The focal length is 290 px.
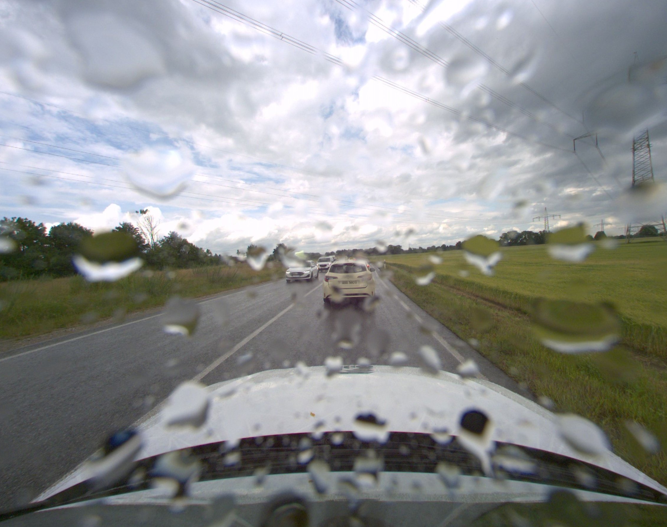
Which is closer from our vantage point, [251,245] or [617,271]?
[617,271]

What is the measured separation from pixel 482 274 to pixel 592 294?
1098 centimetres

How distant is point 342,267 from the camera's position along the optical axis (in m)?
10.7

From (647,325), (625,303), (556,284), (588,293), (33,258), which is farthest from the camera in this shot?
(33,258)

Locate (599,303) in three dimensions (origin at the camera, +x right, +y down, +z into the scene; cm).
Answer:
(811, 120, 840)

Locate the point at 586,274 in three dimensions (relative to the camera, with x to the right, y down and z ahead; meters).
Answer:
(15.94, 0.71, 17.34)

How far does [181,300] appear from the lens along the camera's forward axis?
43.4 feet

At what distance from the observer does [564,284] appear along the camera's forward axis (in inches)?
523

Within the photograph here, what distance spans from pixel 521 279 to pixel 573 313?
9169 mm

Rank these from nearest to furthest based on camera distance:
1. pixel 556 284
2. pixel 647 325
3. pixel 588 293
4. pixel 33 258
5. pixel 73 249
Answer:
pixel 647 325, pixel 588 293, pixel 556 284, pixel 33 258, pixel 73 249

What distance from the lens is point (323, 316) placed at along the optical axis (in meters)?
9.00

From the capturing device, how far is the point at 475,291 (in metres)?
14.5

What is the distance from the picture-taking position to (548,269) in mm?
23316

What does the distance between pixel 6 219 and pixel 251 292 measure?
71.2 m

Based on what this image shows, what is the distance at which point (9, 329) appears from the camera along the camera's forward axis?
26.9 ft

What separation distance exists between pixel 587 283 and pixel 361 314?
12.5 m

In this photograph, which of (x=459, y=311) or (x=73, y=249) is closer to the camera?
(x=459, y=311)

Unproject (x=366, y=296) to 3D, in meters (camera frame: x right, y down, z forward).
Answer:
(1.06, 0.99, 8.86)

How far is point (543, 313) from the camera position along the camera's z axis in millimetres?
9039

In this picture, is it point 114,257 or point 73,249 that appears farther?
point 114,257

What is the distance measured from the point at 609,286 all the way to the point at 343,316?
475 inches

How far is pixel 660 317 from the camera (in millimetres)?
6320

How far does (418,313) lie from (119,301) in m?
12.6
